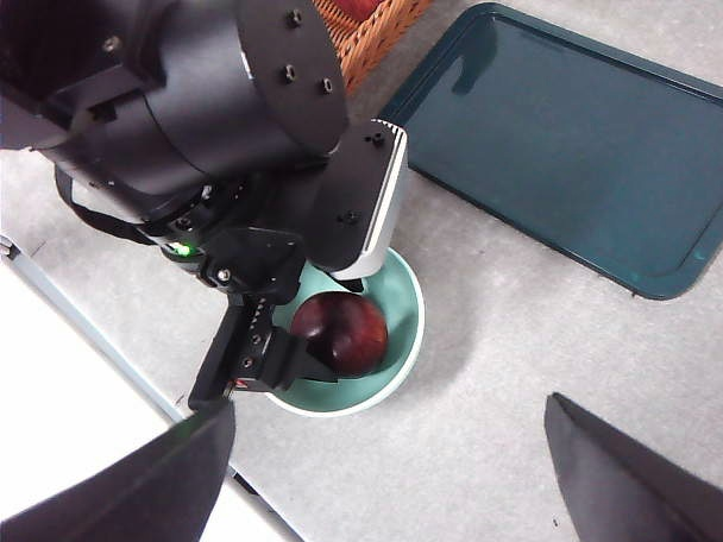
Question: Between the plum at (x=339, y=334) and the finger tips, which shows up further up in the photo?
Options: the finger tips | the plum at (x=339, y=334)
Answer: the plum at (x=339, y=334)

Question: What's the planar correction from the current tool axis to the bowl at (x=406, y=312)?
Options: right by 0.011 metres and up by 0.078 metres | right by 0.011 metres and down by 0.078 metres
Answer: right by 0.011 metres and down by 0.078 metres

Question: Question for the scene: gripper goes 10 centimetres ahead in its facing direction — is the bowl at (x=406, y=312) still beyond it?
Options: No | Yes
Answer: Yes

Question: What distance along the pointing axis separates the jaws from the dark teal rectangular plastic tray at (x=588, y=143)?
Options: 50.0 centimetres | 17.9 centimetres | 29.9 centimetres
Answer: 29.9 centimetres

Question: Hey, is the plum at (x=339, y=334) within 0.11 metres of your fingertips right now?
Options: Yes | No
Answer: No

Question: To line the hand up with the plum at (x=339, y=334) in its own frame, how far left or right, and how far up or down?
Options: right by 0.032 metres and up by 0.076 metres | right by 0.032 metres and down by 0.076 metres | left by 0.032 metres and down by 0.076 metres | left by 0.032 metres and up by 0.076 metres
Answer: left by 0.032 metres and down by 0.076 metres

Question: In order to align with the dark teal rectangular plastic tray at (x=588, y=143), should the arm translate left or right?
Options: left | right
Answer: right

